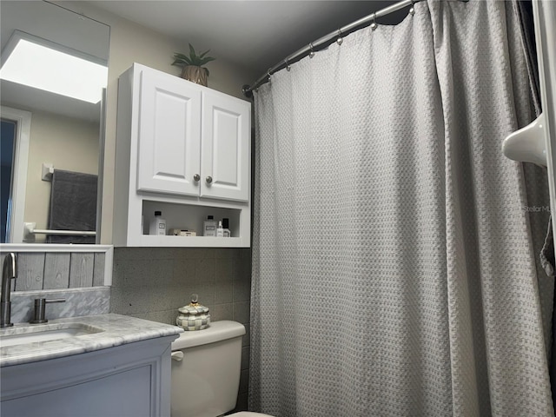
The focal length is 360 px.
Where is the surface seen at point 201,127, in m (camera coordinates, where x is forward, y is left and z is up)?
(1.77, 0.37, 0.40)

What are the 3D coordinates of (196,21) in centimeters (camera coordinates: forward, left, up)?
(181, 41, 94)

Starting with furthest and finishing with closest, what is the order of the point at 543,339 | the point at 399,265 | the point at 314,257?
the point at 314,257
the point at 399,265
the point at 543,339

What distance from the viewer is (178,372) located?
154 cm

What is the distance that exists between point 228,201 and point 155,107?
581 millimetres

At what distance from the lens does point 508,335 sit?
111cm

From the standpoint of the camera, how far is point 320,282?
1.65 meters

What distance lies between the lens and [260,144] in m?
2.07

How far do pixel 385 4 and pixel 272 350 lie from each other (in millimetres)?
1795

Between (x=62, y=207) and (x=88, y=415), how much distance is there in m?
0.85

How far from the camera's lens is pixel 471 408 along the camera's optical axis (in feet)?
3.74

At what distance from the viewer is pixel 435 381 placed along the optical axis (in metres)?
1.25

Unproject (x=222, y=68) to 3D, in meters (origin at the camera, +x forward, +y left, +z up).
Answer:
(2.16, 0.33, 0.84)

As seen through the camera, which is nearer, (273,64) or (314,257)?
(314,257)

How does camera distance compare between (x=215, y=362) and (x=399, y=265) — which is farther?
(x=215, y=362)

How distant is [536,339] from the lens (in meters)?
1.04

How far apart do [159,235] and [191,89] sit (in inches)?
28.5

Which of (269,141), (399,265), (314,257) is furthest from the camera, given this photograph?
(269,141)

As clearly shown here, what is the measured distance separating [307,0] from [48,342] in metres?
1.69

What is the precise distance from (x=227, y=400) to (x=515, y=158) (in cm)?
172

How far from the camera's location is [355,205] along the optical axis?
1.51 meters

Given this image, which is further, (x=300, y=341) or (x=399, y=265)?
(x=300, y=341)

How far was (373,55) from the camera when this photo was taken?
4.99ft
